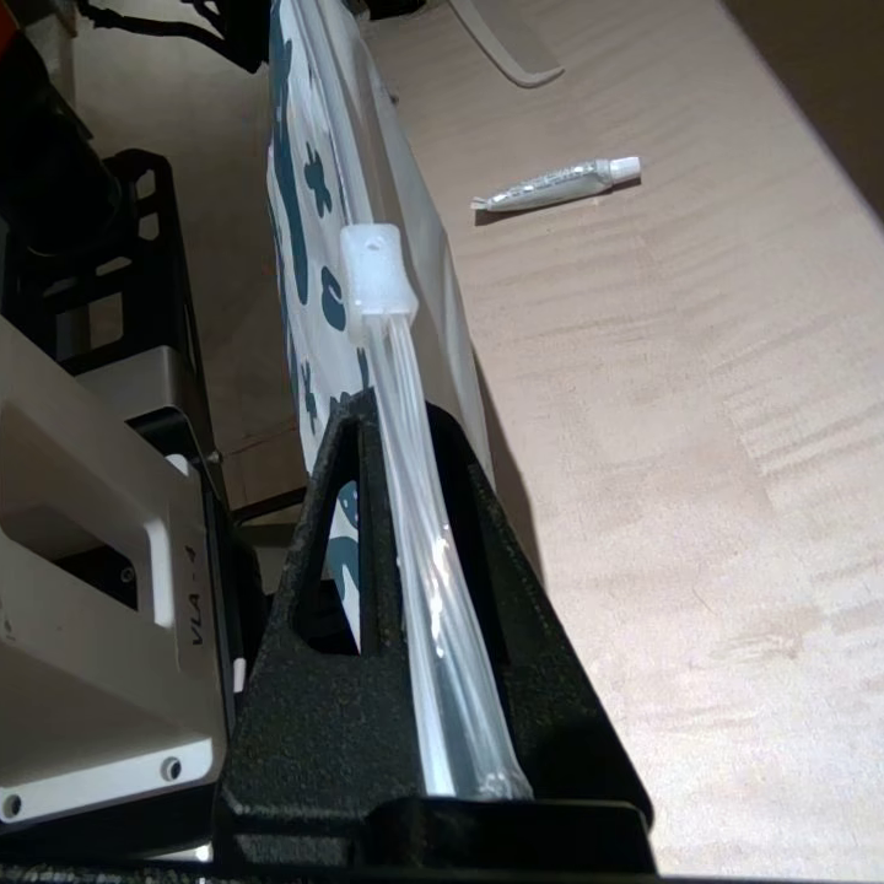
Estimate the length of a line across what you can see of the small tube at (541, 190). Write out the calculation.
Physical size ≈ 7.2 cm
Endpoints: (473, 207), (639, 166)
Size in the image = √((639 - 473)² + (207 - 166)²) = 171 px
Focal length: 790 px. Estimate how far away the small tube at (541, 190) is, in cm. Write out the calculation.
Depth = focal length · physical size / size in the image = 790 · 7.2 / 171 = 33.3 cm
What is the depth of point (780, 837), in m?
0.225
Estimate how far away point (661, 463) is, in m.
0.287
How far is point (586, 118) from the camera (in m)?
0.371
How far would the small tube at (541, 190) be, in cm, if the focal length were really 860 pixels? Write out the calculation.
Depth = focal length · physical size / size in the image = 860 · 7.2 / 171 = 36.2 cm
